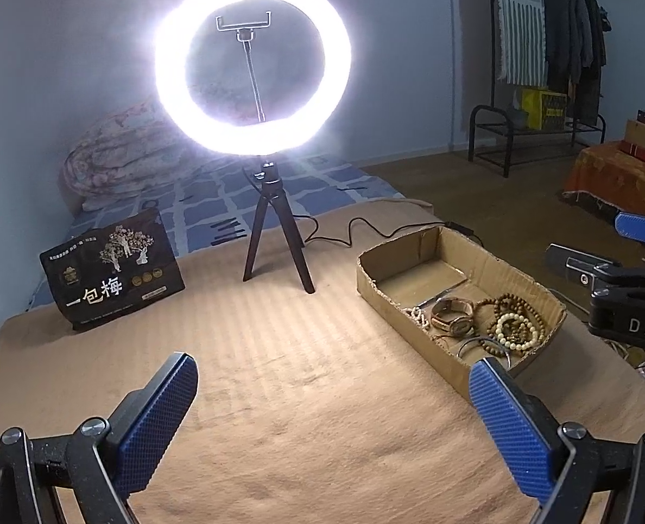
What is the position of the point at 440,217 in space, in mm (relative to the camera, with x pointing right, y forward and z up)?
(504, 1361, 190)

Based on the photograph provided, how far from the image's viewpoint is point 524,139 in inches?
80.93

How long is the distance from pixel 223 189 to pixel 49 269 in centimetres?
62.3

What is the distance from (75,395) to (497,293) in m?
0.630

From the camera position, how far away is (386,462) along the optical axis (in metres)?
0.278

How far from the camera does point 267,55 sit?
1.232 ft

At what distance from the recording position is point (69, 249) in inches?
16.78

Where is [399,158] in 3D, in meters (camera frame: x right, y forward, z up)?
(0.485, 2.000, 0.653)

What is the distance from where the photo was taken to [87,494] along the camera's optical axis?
0.040 metres

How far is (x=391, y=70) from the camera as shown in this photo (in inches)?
66.01

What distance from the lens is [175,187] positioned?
1.048m

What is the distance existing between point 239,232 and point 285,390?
0.433 m

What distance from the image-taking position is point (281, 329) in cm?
45.1

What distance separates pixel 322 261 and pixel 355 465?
36.1 cm

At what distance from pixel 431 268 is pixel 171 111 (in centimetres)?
44.6

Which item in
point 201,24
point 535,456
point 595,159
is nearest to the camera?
point 535,456

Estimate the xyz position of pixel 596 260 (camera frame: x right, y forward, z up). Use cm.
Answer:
(13.6, 12.5, 0.1)

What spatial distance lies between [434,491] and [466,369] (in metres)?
0.124

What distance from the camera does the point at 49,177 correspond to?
826mm

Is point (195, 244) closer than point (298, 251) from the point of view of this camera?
No

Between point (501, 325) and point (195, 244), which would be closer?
point (501, 325)

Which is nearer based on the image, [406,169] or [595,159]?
[595,159]

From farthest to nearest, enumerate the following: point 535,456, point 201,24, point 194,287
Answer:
point 194,287 > point 201,24 > point 535,456
